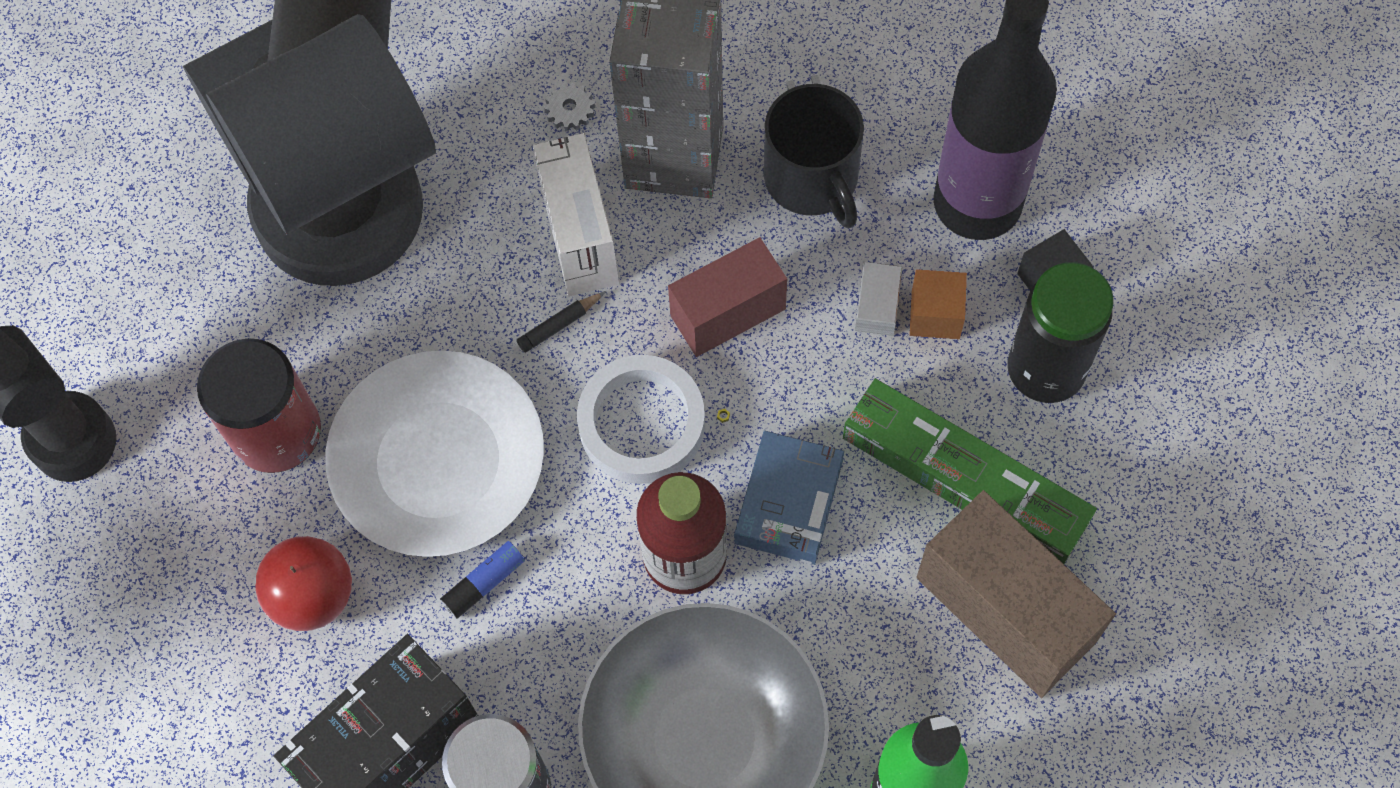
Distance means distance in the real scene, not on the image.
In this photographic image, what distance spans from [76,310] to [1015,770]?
2.797 ft

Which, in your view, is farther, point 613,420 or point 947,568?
point 613,420

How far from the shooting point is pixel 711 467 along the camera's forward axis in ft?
5.08

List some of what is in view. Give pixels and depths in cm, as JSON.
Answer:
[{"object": "battery", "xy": [482, 579], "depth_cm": 149.6}, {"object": "plate", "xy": [434, 453], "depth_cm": 155.3}]

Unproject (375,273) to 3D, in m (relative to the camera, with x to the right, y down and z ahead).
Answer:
(-0.271, -0.101, 1.610)

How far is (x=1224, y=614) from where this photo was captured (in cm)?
149.5

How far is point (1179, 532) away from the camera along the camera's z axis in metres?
1.52

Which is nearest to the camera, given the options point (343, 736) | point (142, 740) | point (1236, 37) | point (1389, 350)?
point (343, 736)

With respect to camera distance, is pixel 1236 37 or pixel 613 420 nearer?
pixel 613 420

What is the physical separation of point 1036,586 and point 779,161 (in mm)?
407

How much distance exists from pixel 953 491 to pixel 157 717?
2.099 feet

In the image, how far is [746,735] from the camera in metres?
1.46

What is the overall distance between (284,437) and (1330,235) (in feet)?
2.87

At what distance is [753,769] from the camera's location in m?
1.45

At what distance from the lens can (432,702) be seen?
4.572 ft

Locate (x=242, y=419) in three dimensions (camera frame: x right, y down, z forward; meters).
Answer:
(-0.345, 0.019, 1.453)

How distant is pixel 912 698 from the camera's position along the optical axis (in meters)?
1.48

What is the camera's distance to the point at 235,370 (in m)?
1.47
